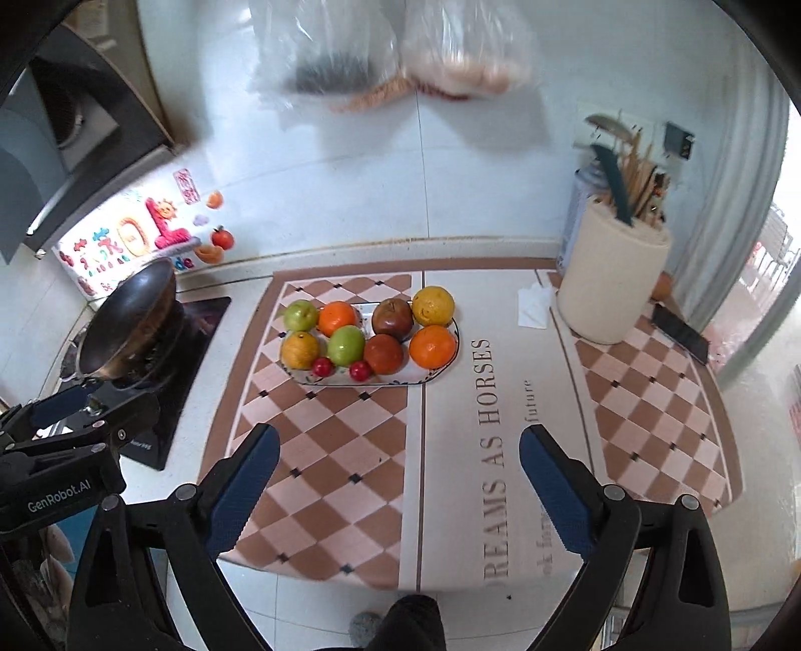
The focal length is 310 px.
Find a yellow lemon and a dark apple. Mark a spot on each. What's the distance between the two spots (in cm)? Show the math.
Yellow lemon: at (432, 304), depth ≈ 42.7 cm
Dark apple: at (393, 317), depth ≈ 44.0 cm
Offset in the image plane ≈ 5.7 cm
Depth offset = 44.0 - 42.7 = 1.3 cm
Total distance = √(offset in the image plane² + depth offset²) = √(5.7² + 1.3²) = 5.8 cm
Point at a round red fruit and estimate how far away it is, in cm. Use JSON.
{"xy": [360, 371], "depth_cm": 41.7}
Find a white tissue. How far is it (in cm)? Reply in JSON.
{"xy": [535, 299], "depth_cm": 48.0}
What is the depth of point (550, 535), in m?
0.28
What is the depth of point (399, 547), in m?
0.30
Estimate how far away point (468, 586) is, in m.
0.26
